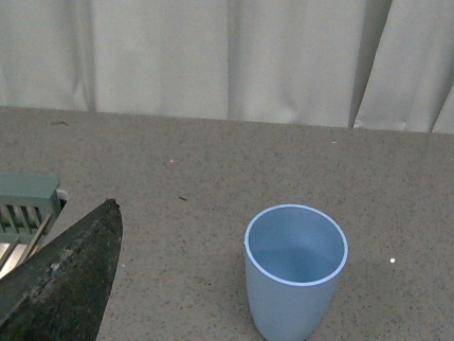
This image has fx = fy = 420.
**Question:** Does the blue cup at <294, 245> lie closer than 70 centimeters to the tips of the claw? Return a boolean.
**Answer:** True

